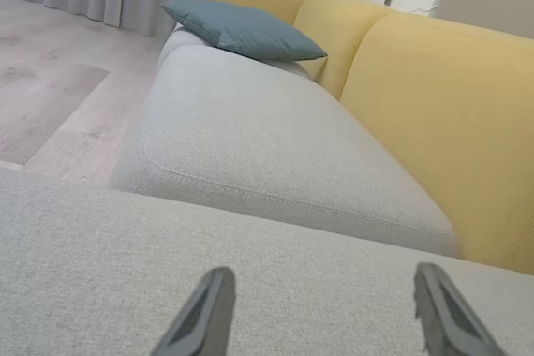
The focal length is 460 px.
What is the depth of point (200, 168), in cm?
63.7
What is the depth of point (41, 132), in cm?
135.7
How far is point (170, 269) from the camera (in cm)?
34.1
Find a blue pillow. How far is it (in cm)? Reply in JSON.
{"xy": [235, 29], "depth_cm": 159.7}
